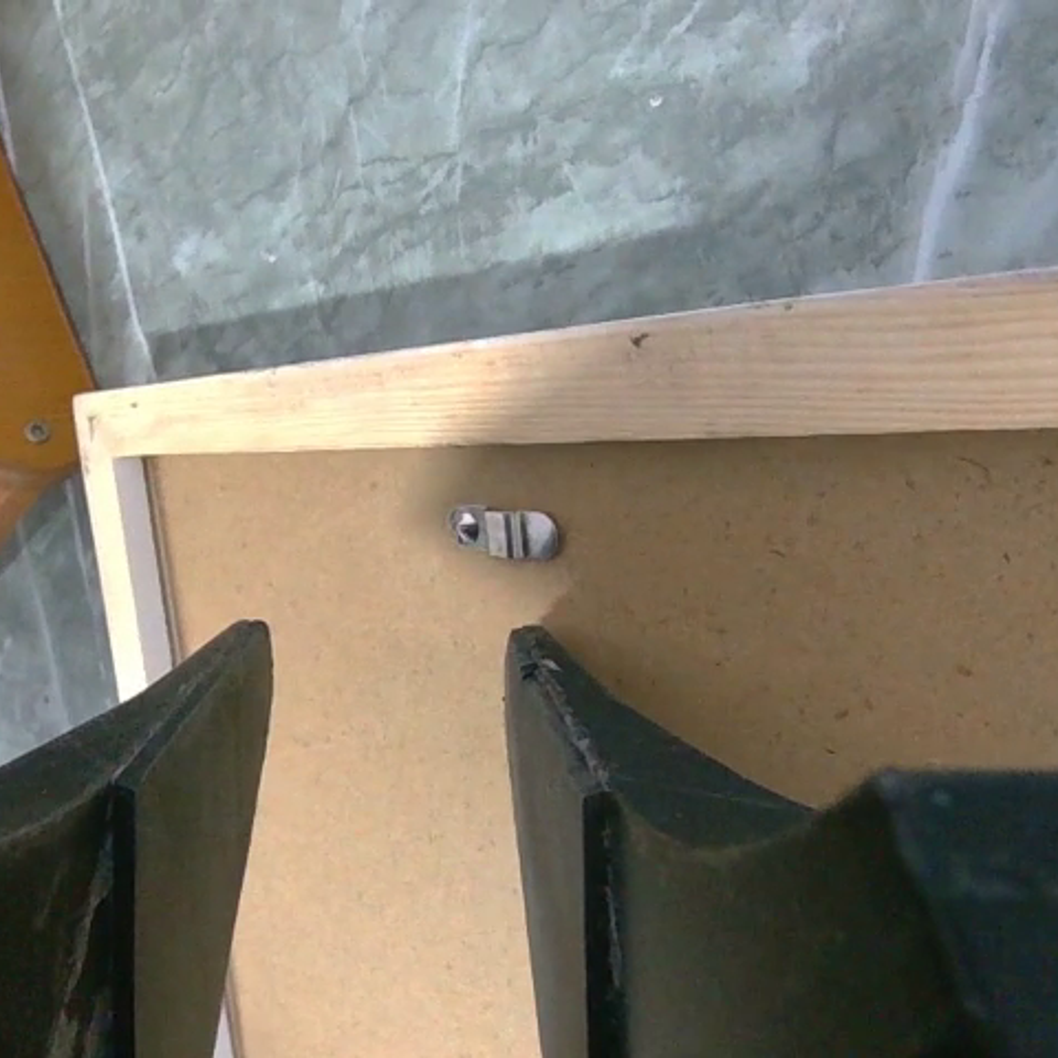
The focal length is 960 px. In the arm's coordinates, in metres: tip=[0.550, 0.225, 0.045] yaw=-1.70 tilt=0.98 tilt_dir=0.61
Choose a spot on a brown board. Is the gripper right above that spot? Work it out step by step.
Brown board: at (988, 600)
Going straight down, the gripper lands at: (476, 616)
Error right in the picture ≈ 0.076 m
Error up in the picture ≈ 0.018 m
Picture right, in the arm's axes = (cos(yaw), sin(yaw)) = (cos(-1.70), sin(-1.70)) = (-0.129, -0.992)
Picture up, in the arm's axes = (-sin(yaw), cos(yaw)) = (0.992, -0.129)
Move = error right * picture right + error up * picture up = 0.076 * (-0.129, -0.992) + 0.018 * (0.992, -0.129) = (0.008, -0.078) m
Goal = tip + move = (0.550, 0.225) + (0.008, -0.078) = (0.558, 0.147) m
Length of the move = sqrt(0.008^2 + (-0.078)^2) = 0.078 m
Lined up (within 0.02 m)? 0.078 >= 0.02, so no
